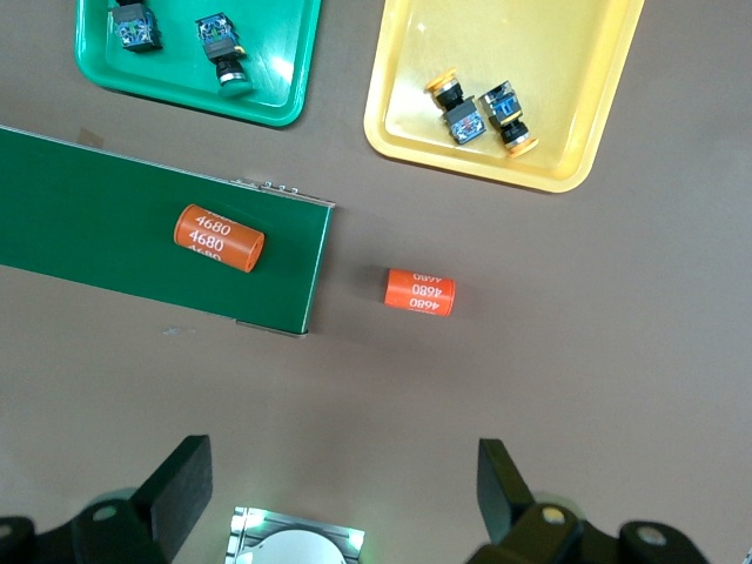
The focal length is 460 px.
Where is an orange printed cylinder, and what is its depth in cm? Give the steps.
Pixel: (219, 239)
Edge pixels: (177, 220), (260, 255)
Span in the image = sqrt((260 - 177)^2 + (255 - 220)^2) = 90 px
True span ≈ 9.3 cm
Distance from the camera = focal length * true span / span in the image = 460 * 9.3 / 90 = 47.5 cm
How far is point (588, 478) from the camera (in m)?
0.656
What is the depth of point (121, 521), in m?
0.103
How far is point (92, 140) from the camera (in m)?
0.540
